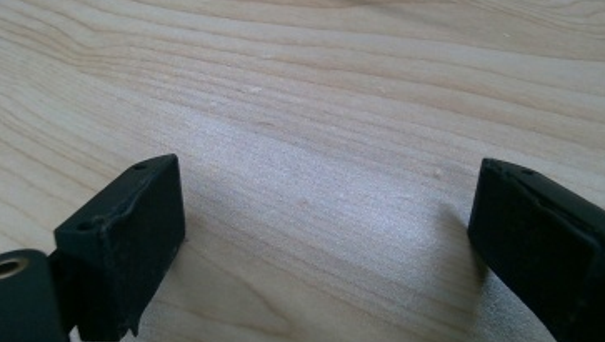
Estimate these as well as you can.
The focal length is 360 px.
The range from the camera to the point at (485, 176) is 8 cm.
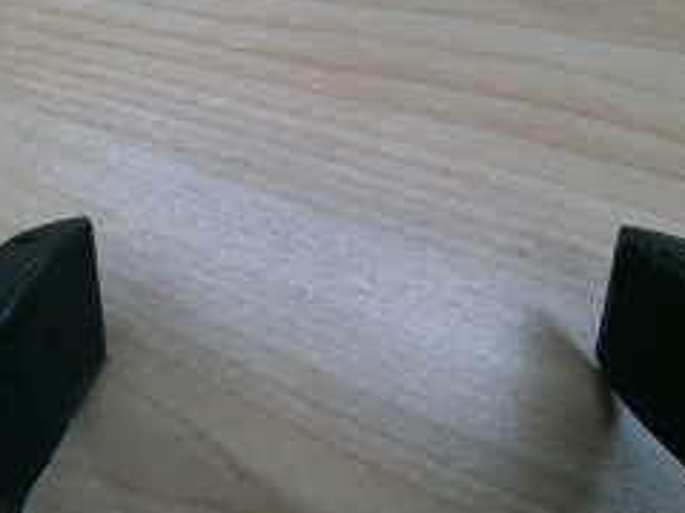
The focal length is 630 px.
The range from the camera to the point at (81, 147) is 11 cm.
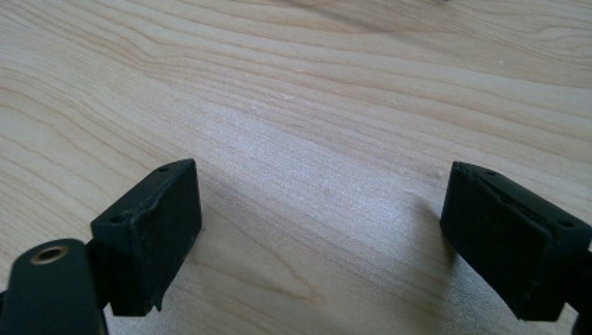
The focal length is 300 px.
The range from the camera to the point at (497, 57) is 14 cm.
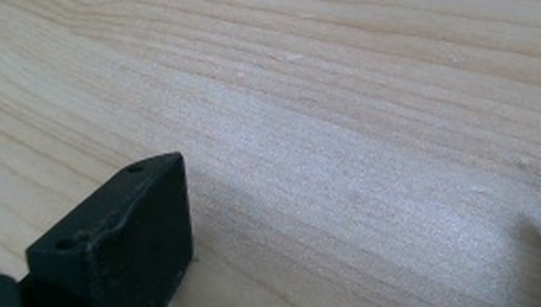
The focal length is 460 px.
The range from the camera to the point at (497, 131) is 11 cm.
